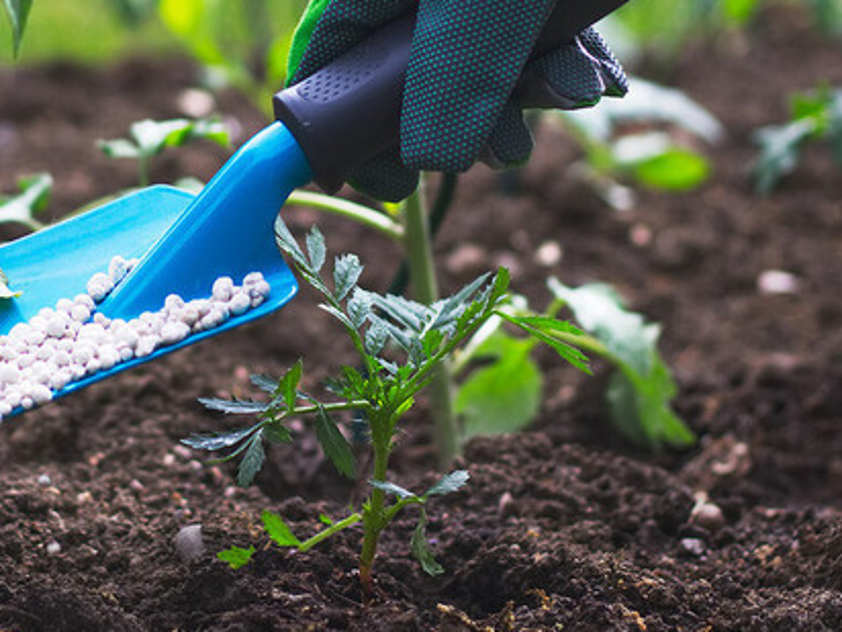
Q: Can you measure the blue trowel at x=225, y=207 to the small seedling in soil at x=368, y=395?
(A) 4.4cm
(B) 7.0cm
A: B
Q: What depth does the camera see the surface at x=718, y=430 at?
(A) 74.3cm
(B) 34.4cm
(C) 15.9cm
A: A
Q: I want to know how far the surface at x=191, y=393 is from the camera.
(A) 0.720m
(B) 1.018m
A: A
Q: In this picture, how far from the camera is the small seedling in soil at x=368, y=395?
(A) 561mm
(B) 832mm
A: A
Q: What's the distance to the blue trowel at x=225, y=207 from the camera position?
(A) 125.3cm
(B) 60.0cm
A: B
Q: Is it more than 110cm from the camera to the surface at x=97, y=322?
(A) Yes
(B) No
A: B
